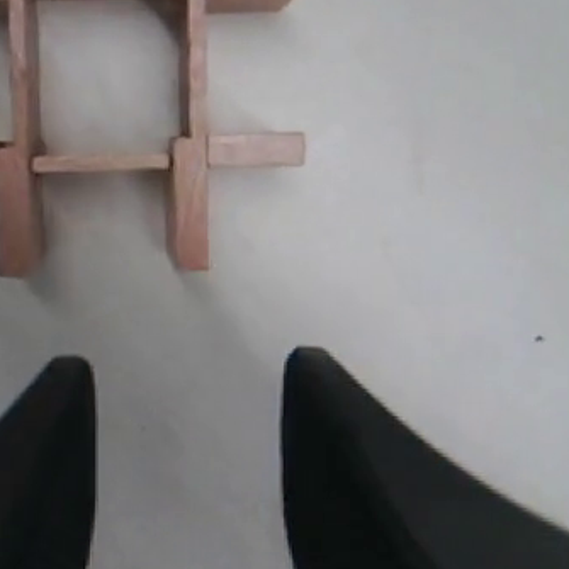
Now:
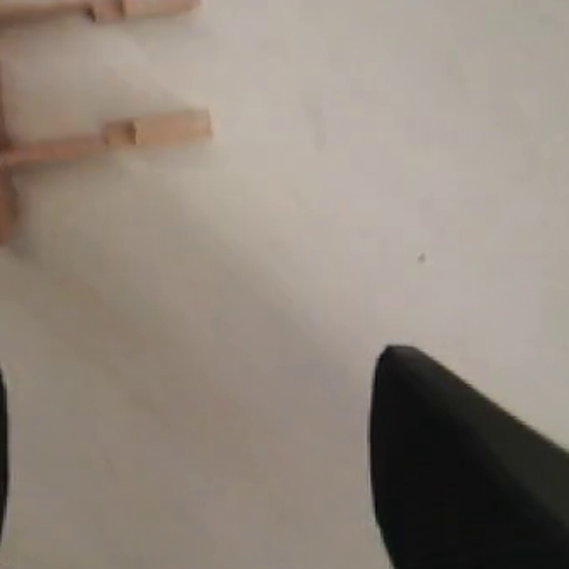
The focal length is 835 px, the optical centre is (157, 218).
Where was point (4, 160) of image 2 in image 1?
[40, 166]
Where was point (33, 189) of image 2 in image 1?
[65, 213]
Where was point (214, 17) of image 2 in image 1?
[312, 17]
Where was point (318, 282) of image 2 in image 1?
[416, 361]
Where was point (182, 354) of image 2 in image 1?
[237, 439]
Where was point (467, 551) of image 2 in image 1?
on the gripper
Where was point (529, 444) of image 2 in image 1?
on the gripper
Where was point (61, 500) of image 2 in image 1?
out of view
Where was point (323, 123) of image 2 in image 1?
[436, 159]
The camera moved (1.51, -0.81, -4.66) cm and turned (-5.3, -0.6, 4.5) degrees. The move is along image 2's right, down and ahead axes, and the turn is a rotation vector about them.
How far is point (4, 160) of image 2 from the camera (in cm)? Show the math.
In image 1: (40, 166)
Lens distortion: small
Corrected for the turn = (40, 166) rotated by (5.3, 0.6, -4.5) degrees = (41, 97)
Disparity in y = 97 - 160 = -63 px
Pixels from centre = 97 - 218 = -121 px
Depth = (focal length * move down - pixels from centre * move ahead) / disparity = (835 * (-0.81) - (-121) * (-4.66)) / (-63) = (-676.35 - 563.86) / (-63) = -1240.21 / (-63) = 19.7 cm
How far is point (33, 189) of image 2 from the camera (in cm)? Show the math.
In image 1: (65, 213)
Lens distortion: small
Corrected for the turn = (65, 213) rotated by (5.3, 0.6, -4.5) degrees = (70, 143)
Disparity in y = 143 - 189 = -46 px
Pixels from centre = 143 - 218 = -75 px
Depth = (focal length * move down - pixels from centre * move ahead) / disparity = (835 * (-0.81) - (-75) * (-4.66)) / (-46) = (-676.35 - 349.5) / (-46) = -1025.85 / (-46) = 22.3 cm
